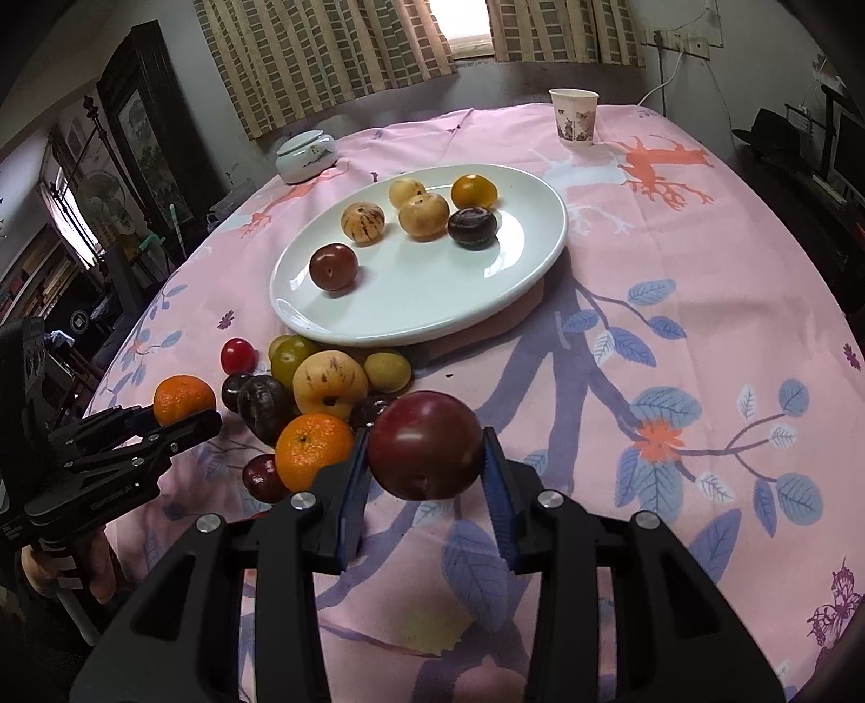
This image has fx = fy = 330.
Q1. From this photo, how wide is the dark fruit at (425,452)?
A1. About 3.9 cm.

Q2. If you stretched a string from the dark fruit at (425,452) straight to the white plate at (412,291), how long would it be?
A2. About 16.5 cm.

Q3. Report the depth value at the paper cup.
A3. About 32.4 cm.

Q4. Estimate depth: the dark fruit at (425,452).
A4. About 10.1 cm.

